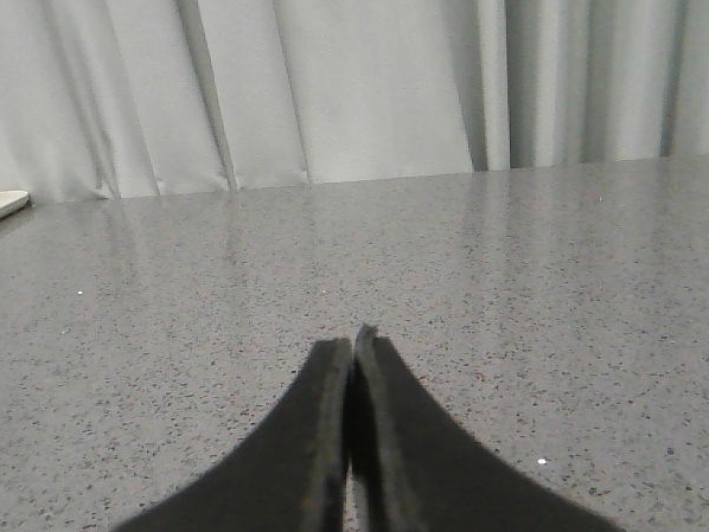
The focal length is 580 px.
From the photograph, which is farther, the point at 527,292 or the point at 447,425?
the point at 527,292

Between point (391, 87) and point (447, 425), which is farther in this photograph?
point (391, 87)

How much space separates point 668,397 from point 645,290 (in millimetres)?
115

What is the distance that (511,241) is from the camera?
46.5 centimetres

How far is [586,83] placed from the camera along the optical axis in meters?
0.659

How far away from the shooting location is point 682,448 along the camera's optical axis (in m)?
0.235

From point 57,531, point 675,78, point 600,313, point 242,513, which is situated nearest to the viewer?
point 242,513

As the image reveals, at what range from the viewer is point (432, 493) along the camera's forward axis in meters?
0.067

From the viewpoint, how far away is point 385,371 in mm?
104

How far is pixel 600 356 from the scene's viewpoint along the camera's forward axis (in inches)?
11.86

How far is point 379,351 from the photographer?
11.3 centimetres

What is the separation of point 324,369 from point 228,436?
177mm

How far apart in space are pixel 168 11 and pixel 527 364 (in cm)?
52.9

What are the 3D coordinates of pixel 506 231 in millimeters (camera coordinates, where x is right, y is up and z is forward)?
(127, 29, 486)

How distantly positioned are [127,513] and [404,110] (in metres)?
0.521

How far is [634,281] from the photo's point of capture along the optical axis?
37.8 cm

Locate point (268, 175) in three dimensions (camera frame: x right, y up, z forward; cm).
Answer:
(-10.2, 10.7, 68.4)

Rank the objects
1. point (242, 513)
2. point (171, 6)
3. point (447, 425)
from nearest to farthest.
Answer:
1. point (242, 513)
2. point (447, 425)
3. point (171, 6)

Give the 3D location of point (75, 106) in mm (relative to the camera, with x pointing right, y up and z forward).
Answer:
(-318, 182, 658)

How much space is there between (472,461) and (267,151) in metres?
0.627

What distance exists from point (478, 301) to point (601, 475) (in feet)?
0.511

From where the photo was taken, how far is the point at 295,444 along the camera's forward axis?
7.8 cm

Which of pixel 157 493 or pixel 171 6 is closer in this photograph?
pixel 157 493
